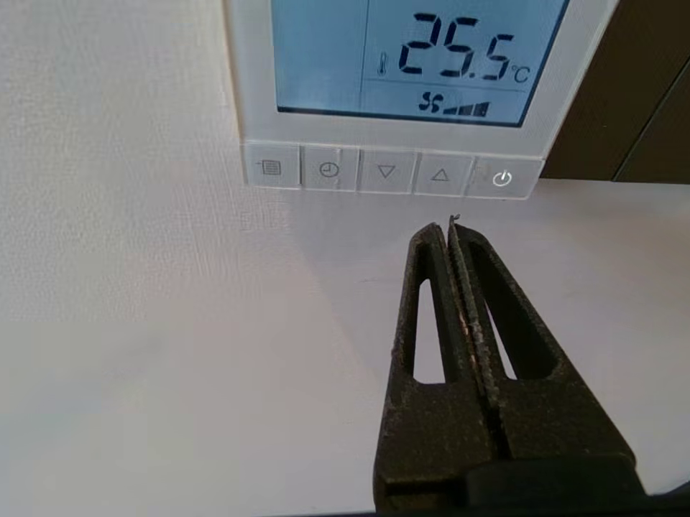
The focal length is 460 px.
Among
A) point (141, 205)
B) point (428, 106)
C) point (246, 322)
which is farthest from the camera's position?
point (246, 322)

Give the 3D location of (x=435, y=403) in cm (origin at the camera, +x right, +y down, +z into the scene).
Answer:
(1.6, 2.5, 7.9)

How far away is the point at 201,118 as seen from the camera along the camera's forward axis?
133 millimetres

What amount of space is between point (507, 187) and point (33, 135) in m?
0.135

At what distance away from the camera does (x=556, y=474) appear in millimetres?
64

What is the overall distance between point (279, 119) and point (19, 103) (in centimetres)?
7.4

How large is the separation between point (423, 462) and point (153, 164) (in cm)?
11.7

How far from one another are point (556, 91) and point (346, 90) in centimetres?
5.0

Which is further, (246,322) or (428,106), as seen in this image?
(246,322)

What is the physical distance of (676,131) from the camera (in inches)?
4.90

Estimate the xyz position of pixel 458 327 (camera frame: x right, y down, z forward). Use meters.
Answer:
(0.024, 0.014, 0.095)

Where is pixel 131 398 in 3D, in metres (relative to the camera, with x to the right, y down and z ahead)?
(-0.113, 0.075, 0.256)

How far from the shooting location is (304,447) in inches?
12.29

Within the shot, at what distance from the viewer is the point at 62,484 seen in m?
0.334

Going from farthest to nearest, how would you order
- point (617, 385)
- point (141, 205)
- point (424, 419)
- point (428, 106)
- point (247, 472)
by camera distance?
point (247, 472)
point (617, 385)
point (141, 205)
point (428, 106)
point (424, 419)

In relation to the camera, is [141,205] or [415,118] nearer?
[415,118]

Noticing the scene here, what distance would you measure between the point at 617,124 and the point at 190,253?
5.68 inches

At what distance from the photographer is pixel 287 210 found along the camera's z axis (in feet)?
0.520

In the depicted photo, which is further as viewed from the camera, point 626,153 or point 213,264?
point 213,264

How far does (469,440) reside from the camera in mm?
72

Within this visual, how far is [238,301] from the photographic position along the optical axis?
0.641 ft

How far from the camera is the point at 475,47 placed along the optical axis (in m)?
0.102

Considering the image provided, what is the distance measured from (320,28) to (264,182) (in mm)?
44
